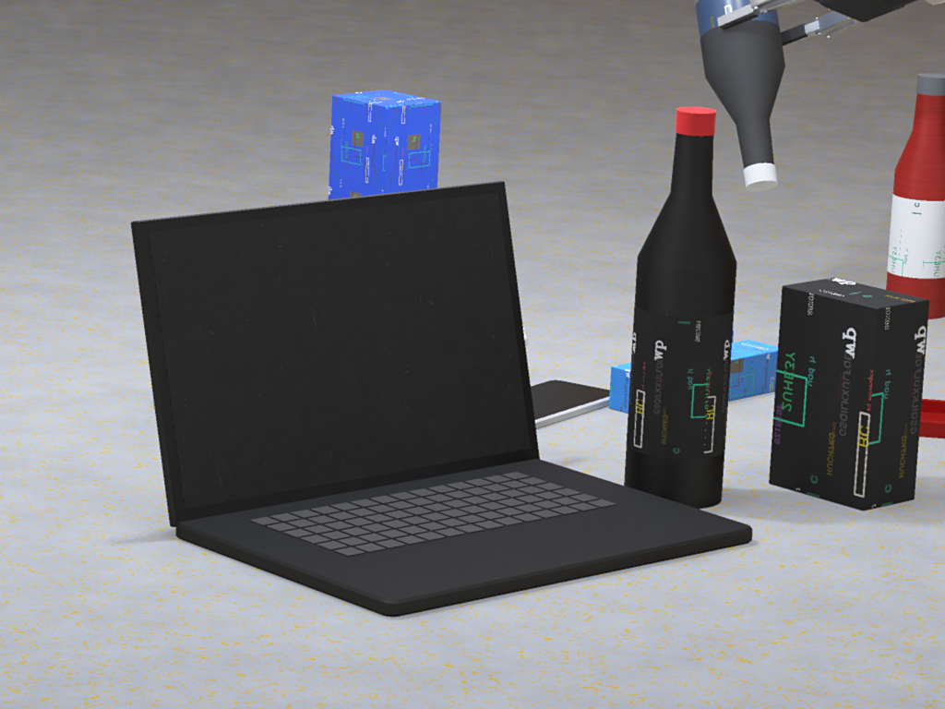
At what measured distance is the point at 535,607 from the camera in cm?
256.5

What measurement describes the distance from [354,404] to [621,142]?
175.4 cm

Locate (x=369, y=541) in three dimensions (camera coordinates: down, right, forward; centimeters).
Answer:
(13.3, -7.3, 266.3)

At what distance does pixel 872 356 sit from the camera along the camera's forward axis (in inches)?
111.63

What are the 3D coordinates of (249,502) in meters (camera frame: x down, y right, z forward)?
(0.108, -0.163, 2.734)

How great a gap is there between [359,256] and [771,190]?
4.867 ft

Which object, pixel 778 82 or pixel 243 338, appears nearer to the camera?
pixel 243 338

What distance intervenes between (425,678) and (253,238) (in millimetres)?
478

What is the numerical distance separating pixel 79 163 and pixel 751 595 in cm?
173.6

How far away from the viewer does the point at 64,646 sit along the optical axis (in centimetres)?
242.7

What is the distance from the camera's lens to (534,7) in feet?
18.769

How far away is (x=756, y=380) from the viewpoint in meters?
3.221

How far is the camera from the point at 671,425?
2.825 meters

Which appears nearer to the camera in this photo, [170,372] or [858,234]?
[170,372]

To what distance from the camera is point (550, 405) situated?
3.117 m

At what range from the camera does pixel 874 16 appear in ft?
11.348

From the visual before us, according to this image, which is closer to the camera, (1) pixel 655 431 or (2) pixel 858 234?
(1) pixel 655 431
